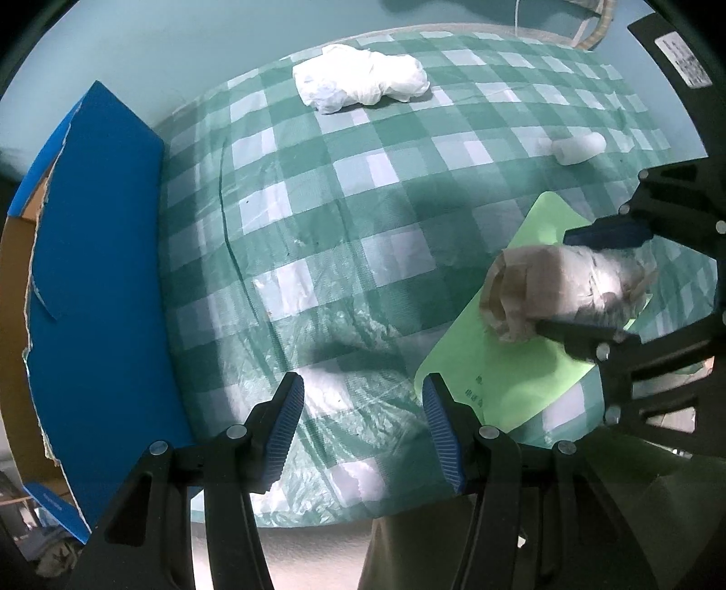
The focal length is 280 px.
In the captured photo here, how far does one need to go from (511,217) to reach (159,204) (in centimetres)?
27.3

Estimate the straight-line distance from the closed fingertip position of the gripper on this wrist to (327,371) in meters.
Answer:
0.029

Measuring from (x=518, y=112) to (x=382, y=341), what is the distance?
21.9 cm

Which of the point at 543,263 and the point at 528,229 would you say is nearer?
the point at 543,263

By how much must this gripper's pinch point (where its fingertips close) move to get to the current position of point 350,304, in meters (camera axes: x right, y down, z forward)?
(-0.006, -0.035, 0.026)

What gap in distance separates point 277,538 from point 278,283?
641 mm

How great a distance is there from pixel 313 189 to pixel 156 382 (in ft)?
0.533

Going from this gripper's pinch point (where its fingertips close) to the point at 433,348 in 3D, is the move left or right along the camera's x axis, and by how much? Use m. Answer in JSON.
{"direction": "right", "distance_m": 0.040}

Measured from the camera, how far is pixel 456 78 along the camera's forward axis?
0.172 metres

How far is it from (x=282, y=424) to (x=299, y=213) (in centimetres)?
12.6

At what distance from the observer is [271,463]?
7.2 cm

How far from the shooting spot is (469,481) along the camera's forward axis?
62 millimetres

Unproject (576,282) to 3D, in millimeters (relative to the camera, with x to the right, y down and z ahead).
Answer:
(103, -11, 104)

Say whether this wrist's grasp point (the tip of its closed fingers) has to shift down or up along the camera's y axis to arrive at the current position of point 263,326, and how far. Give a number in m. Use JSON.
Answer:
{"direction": "up", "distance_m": 0.022}

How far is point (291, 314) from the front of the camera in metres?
0.159

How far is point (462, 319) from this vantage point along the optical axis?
0.490 ft

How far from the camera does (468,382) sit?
144 millimetres

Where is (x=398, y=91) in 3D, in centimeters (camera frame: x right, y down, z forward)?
(2.6, -15.1, 15.3)

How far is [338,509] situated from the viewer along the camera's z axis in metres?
0.141

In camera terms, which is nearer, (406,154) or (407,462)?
(407,462)

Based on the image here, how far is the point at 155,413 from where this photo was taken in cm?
12.7

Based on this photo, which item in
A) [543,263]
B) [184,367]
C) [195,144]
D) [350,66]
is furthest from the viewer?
[195,144]

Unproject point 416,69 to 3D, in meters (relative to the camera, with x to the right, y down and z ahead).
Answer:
(0.038, -0.163, 0.138)

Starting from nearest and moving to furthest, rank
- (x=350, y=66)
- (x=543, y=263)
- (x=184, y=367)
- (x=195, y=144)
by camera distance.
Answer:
(x=543, y=263) < (x=350, y=66) < (x=184, y=367) < (x=195, y=144)

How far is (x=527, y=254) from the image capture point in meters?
0.117

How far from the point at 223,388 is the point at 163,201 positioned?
16.4 cm
